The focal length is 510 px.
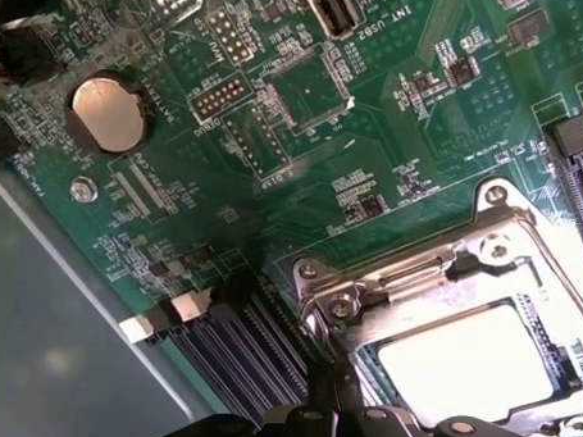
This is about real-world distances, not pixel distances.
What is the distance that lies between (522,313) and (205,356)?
0.325ft

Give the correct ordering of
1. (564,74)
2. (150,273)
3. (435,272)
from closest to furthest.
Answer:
(564,74) < (435,272) < (150,273)

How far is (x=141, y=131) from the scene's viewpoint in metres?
0.132

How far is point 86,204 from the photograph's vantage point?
152mm

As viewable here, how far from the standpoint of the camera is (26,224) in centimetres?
15.0

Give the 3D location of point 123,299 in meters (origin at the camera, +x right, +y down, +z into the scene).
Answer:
(-0.056, 0.027, 0.167)

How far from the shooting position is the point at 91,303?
15.9 centimetres

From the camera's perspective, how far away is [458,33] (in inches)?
4.50

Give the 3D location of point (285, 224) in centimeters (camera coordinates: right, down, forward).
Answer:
(-0.2, 0.2, 14.5)

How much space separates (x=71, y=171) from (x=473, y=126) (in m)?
0.112

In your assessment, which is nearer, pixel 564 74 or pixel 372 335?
pixel 564 74

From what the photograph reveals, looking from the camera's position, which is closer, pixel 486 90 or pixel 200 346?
pixel 486 90

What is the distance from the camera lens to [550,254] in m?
0.127

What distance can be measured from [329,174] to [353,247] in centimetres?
2.3

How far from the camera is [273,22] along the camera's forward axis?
11.9 centimetres

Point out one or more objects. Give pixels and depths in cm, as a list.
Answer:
- motherboard socket (499,245): 13.1 cm
- cpu (467,360): 14.7 cm

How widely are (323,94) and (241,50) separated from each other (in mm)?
23

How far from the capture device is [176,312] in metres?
0.142
